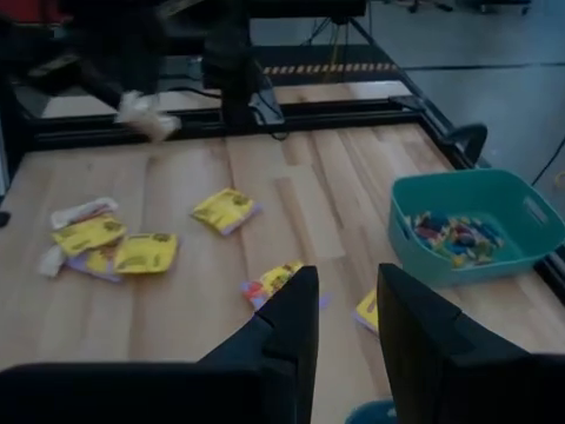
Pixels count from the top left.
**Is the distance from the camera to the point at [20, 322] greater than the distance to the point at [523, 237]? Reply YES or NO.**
NO

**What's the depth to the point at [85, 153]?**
about 66.4 cm

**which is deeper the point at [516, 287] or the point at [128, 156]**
the point at [128, 156]

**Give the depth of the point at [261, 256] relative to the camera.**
about 51.4 cm

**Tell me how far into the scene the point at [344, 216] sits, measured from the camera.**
about 57.2 cm

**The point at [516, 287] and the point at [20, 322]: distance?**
about 60.0 cm

